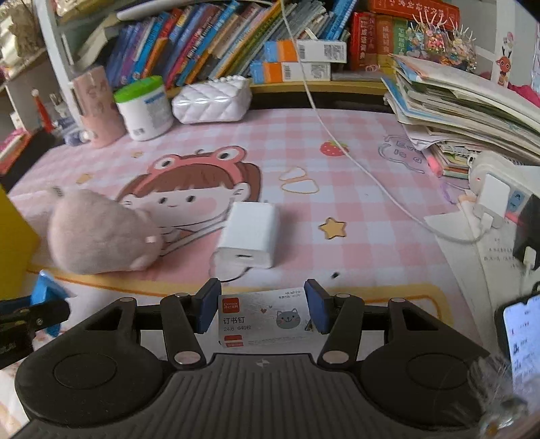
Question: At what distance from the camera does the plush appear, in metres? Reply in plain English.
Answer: It's roughly 0.166 m from the lens.

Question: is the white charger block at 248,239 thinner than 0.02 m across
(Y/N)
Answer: N.

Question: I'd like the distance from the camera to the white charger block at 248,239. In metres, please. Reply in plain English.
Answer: Depth: 0.195 m.

